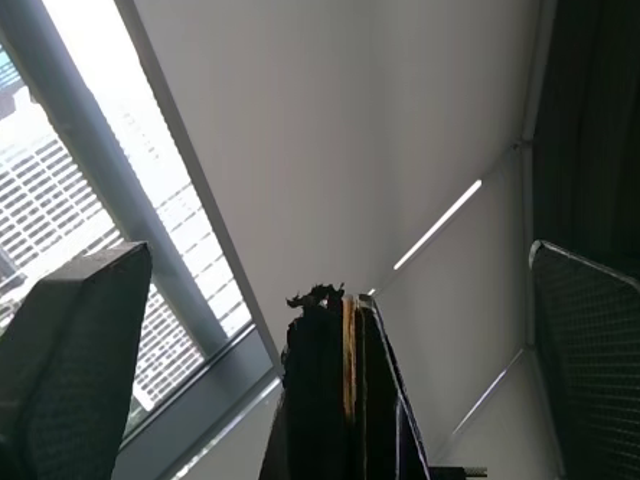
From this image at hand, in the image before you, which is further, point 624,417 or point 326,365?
point 326,365

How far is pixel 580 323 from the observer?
8.9 cm

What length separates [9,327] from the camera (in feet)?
0.24

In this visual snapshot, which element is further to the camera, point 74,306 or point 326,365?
point 326,365

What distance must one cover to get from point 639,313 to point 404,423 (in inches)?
2.21

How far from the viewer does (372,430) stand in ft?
0.38

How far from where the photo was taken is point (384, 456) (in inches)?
4.47

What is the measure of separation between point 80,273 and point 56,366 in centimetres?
1.9

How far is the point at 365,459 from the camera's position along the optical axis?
0.374 feet

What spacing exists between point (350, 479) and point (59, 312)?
0.227 feet

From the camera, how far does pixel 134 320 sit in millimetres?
91

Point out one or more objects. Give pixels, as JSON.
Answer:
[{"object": "gold coin", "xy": [345, 338]}]

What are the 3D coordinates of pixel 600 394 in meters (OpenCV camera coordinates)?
(0.040, 0.022, 0.083)

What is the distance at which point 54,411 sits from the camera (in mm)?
63

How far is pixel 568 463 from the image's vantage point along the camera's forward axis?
0.09m

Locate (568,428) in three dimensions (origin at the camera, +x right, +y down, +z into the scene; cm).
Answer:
(3.9, 3.0, 9.3)
